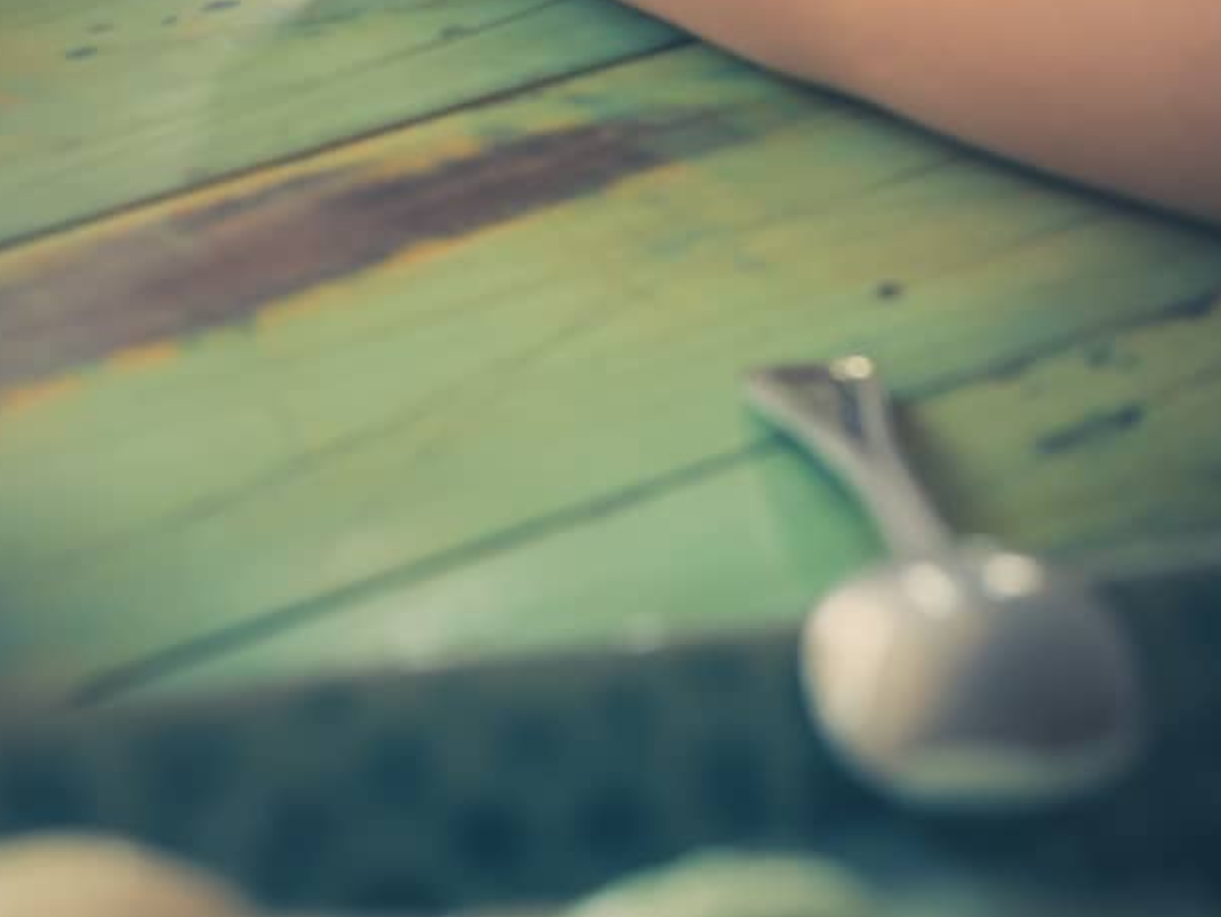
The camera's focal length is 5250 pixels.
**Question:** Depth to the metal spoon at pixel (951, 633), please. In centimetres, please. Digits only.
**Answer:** 65.4

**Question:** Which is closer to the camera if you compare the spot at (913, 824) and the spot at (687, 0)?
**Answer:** spot at (913, 824)

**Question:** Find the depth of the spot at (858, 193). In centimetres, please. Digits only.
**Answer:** 79.9

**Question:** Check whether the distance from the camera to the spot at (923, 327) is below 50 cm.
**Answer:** no

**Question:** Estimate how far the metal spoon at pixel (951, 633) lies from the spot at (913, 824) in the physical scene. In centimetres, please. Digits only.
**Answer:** 2.4

